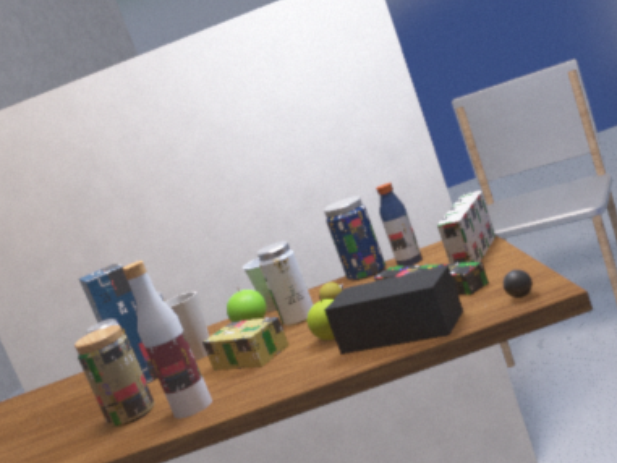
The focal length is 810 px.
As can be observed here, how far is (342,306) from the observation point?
1.146 meters

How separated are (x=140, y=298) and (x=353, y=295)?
1.008 ft

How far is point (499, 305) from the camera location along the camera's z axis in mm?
1142

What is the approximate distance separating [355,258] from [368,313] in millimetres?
389

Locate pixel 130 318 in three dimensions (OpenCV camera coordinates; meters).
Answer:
(-0.303, 0.148, 1.359)

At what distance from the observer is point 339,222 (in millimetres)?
1505

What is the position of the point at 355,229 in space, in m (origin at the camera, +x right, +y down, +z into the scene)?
(0.087, -0.003, 1.505)

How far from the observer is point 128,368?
3.938 feet

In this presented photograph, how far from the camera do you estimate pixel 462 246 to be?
1335 mm

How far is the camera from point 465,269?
4.048 feet

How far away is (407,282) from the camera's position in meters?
1.142

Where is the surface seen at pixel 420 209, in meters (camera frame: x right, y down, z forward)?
(0.262, -0.049, 1.911)

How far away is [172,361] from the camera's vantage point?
44.55 inches

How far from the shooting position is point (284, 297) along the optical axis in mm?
1382

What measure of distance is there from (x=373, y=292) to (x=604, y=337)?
1.723m

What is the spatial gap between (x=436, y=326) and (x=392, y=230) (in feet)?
1.368
